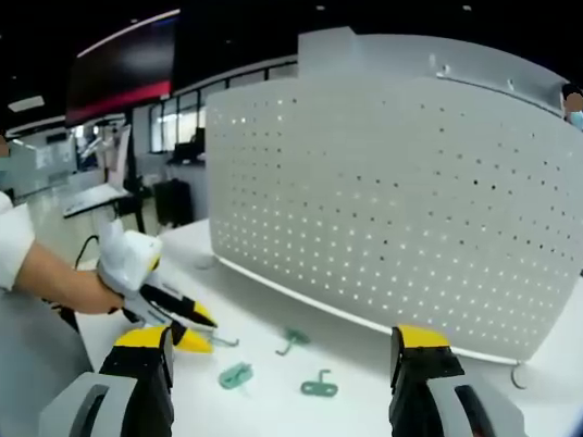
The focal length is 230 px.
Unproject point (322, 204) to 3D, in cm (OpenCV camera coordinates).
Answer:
(4.5, -2.0, 33.4)

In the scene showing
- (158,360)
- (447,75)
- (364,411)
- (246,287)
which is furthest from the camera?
(447,75)

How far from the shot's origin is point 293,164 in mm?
342

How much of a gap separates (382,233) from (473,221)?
0.420 feet

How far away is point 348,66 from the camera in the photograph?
2.348m

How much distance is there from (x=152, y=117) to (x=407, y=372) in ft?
20.097

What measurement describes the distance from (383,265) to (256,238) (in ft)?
0.769

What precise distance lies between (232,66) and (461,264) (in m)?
4.783

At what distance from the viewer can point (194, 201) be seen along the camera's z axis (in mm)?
2536

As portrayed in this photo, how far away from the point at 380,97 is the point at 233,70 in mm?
4796

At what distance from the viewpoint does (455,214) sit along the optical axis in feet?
0.761

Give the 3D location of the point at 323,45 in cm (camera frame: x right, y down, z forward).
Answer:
(44.7, -226.9, 237.0)

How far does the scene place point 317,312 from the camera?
0.373 m

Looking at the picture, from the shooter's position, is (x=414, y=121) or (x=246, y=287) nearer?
(x=414, y=121)

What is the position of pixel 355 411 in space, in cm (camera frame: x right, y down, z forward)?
(7.9, 22.8, 19.4)

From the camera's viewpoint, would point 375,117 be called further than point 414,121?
Yes

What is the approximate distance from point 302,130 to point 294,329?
301 millimetres

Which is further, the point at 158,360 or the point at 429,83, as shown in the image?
the point at 429,83

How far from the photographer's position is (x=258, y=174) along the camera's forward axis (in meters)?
0.384

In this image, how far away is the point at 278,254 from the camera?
0.408 metres

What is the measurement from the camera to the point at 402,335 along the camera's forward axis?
0.092m

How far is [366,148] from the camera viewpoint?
0.275 m

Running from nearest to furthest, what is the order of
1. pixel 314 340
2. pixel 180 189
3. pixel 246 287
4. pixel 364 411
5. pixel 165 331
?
pixel 165 331
pixel 364 411
pixel 314 340
pixel 246 287
pixel 180 189
